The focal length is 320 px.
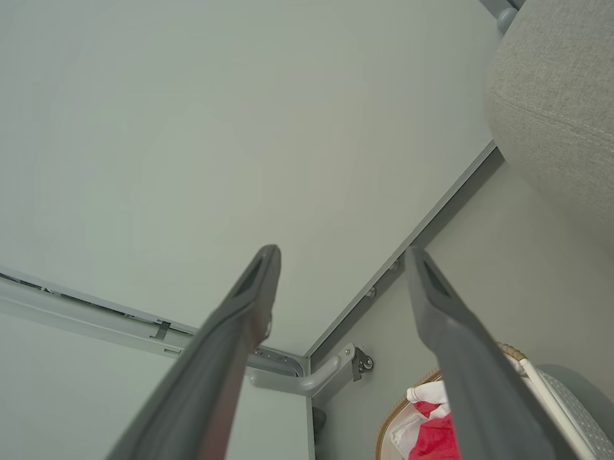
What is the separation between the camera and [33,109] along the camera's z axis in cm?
55.4

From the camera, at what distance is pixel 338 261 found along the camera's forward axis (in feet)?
2.577

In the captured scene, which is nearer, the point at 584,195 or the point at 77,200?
the point at 584,195

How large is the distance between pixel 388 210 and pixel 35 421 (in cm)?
76.8

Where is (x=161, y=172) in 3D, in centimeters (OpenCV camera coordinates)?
(-28.7, -11.3, 64.1)

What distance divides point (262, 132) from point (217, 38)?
0.169 meters

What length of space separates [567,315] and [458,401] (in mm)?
530

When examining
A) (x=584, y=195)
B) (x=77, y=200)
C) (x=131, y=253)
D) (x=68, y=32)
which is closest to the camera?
(x=584, y=195)

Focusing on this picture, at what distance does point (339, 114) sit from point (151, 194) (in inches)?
16.26

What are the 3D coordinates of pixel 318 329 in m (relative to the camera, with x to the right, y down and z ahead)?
(0.036, 0.293, 0.915)

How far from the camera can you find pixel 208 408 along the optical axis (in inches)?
2.47

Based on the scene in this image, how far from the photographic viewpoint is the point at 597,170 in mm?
198

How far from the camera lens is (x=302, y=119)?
60.0 cm

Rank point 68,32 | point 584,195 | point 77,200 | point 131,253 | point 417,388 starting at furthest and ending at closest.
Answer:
point 131,253 → point 77,200 → point 68,32 → point 417,388 → point 584,195

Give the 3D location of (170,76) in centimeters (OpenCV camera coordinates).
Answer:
(-23.3, -26.4, 54.8)

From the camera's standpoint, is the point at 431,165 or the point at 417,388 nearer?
the point at 417,388

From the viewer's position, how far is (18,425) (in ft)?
1.721

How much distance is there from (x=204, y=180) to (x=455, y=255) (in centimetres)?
57.1

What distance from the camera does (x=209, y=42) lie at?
0.525m

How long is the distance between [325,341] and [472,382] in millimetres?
1023

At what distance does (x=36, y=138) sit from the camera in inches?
22.86

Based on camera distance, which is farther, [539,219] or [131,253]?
[131,253]

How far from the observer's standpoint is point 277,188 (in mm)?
674
